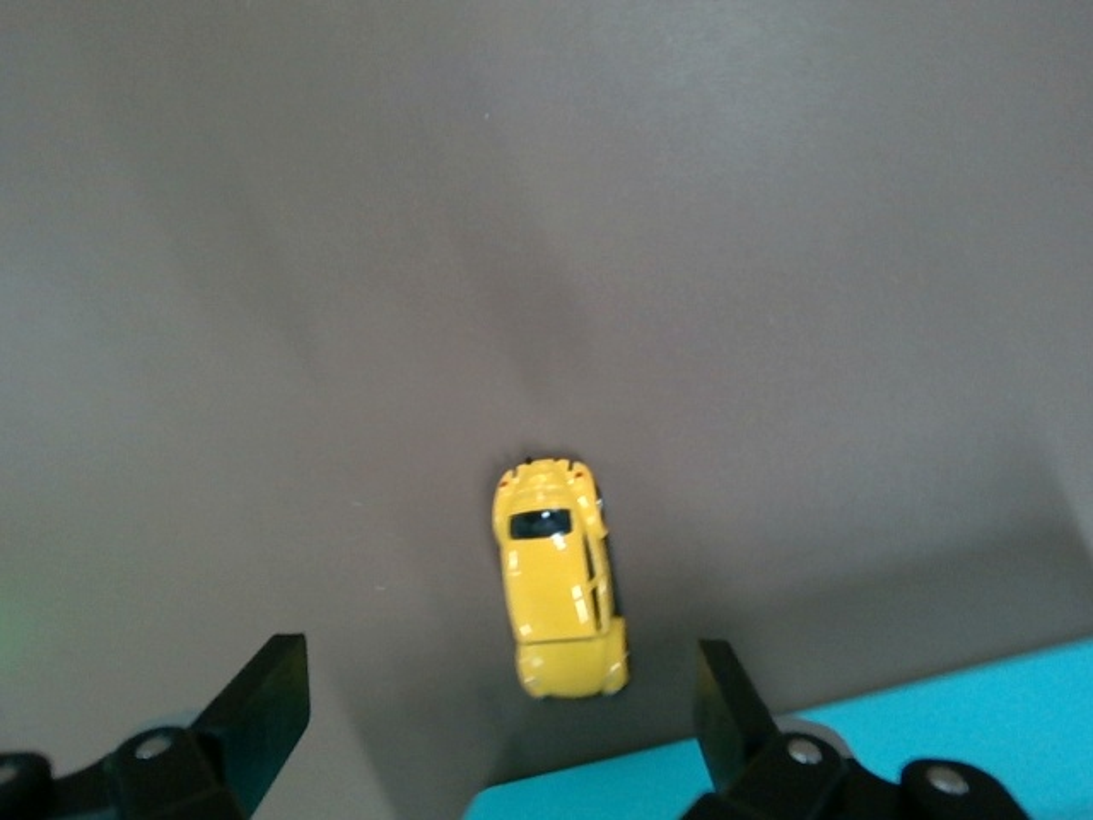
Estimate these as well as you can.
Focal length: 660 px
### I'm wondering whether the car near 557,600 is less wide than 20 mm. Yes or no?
no

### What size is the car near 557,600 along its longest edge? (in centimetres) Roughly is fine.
Roughly 10 cm.

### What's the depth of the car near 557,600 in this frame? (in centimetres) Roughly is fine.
It's roughly 26 cm from the lens.

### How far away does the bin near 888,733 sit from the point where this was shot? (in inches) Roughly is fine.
Somewhere near 10 in.

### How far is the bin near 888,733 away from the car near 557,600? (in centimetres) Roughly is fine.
Best guess: 13 cm.

